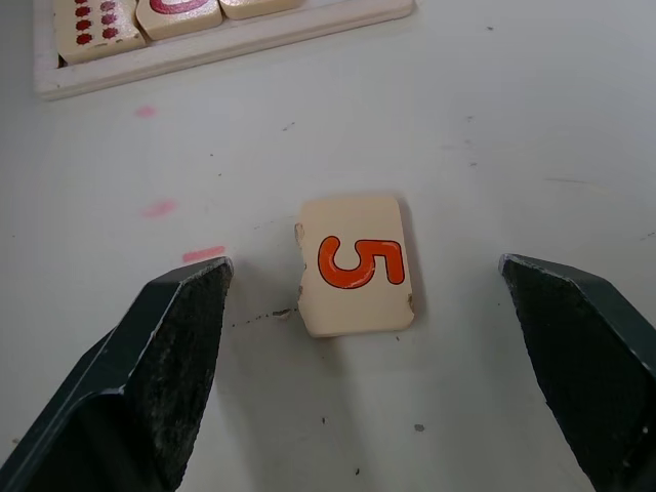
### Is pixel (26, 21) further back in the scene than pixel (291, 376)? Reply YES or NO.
YES

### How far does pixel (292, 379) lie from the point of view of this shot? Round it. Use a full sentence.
The camera depth at pixel (292, 379) is 9 cm.

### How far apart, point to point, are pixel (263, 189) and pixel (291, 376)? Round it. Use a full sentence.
The distance from pixel (263, 189) to pixel (291, 376) is 5 cm.

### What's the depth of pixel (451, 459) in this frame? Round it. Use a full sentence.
The range from the camera to pixel (451, 459) is 9 cm.

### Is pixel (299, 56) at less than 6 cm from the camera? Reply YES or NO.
NO

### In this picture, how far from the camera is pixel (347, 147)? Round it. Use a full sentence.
The distance between the lens and pixel (347, 147) is 12 cm.

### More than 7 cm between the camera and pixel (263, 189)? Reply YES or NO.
YES

